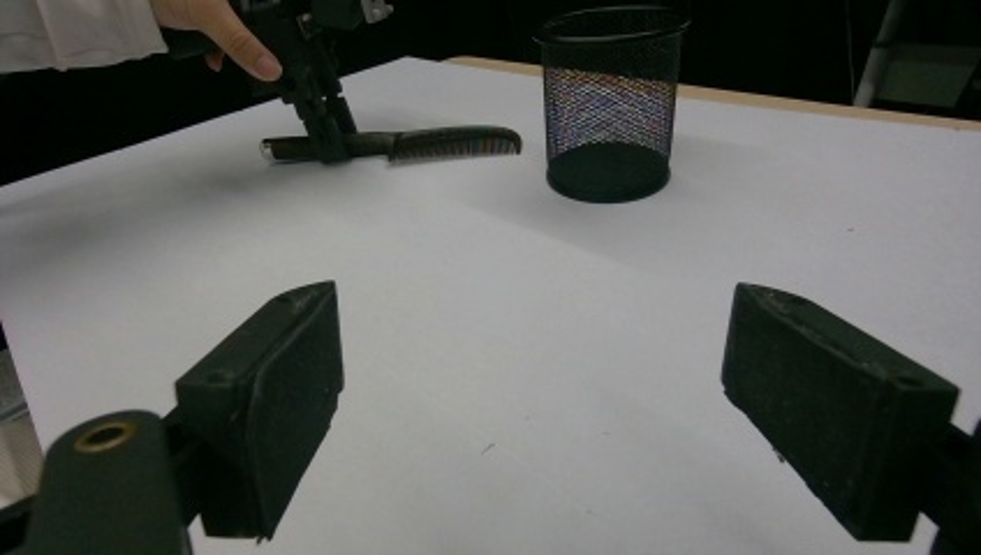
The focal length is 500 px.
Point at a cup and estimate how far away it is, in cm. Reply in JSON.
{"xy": [609, 105], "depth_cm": 28.1}
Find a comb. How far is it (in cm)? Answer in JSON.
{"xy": [440, 142], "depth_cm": 41.0}
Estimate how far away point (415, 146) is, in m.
0.409
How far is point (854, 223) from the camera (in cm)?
27.1
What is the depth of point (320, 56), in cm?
38.7
